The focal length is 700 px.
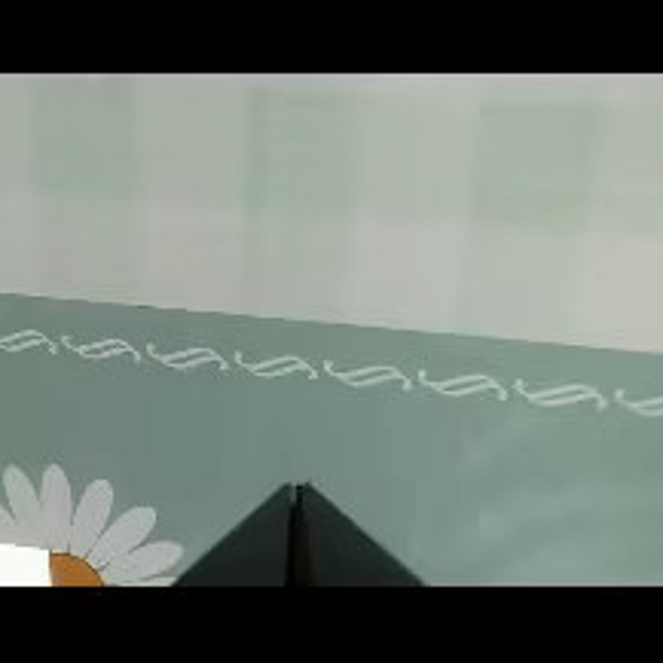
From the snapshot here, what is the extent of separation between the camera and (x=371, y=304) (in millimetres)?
268

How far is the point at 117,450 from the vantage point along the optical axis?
0.968ft

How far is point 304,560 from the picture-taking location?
0.17 m

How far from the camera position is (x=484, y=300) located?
26.4cm

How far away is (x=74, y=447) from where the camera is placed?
0.974 feet

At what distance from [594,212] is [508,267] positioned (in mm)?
33

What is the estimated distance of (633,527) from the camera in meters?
0.28

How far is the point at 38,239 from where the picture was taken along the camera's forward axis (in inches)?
10.79

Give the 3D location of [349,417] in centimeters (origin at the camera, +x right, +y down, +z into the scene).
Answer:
(0.7, 3.4, 28.0)

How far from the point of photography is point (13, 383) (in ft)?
0.96

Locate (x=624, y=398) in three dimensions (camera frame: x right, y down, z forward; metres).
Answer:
(0.109, 0.025, 0.268)

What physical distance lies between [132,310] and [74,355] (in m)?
0.03

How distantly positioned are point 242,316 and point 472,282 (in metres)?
0.09

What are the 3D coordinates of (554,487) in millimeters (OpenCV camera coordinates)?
(88, 62, 279)

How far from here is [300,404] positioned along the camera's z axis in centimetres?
28.1

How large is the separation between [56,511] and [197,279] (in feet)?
0.42

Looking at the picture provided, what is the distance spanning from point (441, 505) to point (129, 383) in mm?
138

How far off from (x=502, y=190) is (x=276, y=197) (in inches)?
3.17
